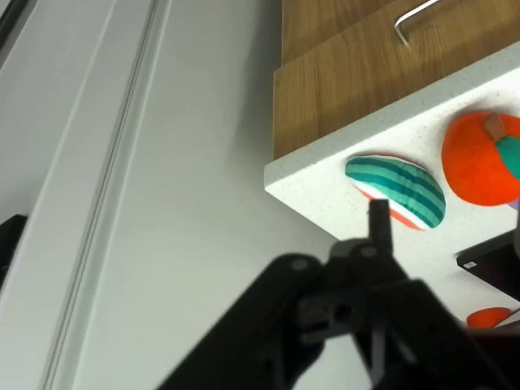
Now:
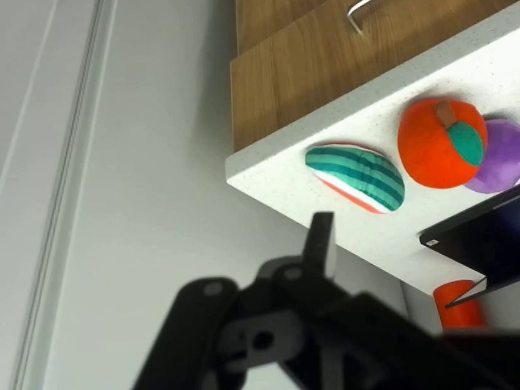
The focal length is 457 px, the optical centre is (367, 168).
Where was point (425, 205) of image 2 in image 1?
[465, 225]
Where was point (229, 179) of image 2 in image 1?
[267, 187]
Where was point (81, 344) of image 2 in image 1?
[113, 343]
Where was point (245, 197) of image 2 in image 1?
[281, 206]
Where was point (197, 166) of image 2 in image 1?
[236, 173]
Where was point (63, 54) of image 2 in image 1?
[116, 57]
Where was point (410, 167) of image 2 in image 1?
[454, 181]
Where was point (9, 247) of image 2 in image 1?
[51, 241]
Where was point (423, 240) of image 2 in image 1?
[460, 262]
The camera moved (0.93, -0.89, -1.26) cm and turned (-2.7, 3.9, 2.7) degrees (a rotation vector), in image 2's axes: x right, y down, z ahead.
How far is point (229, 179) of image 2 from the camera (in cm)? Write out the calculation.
Same point in image 1: (267, 187)
Lens distortion: small
Without the rotation = (267, 187) rotated by (2.7, -3.9, -2.7) degrees = (235, 171)
Parallax in y = 171 - 179 = -8 px, too small to triangulate
Depth by eye ≈ 47.1 cm
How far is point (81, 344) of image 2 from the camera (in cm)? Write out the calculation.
Same point in image 1: (113, 343)
Lens distortion: small
Without the rotation = (113, 343) rotated by (2.7, -3.9, -2.7) degrees = (84, 338)
Parallax in y = 338 - 344 = -6 px, too small to triangulate
Depth by eye ≈ 34.8 cm
